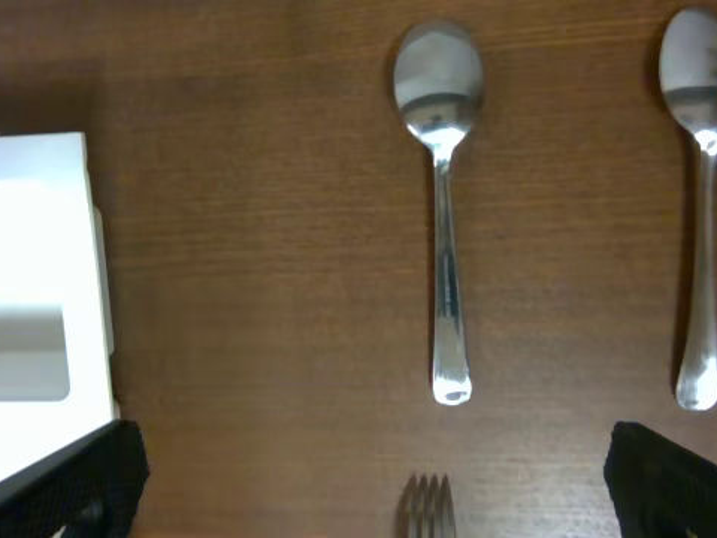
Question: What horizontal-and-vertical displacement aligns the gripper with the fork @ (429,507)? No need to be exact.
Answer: Right by 3 cm, down by 15 cm

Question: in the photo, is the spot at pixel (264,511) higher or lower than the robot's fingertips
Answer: Lower

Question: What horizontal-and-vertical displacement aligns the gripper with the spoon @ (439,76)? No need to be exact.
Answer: Right by 3 cm, up by 6 cm

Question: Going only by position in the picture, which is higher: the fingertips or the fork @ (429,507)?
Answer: The fingertips

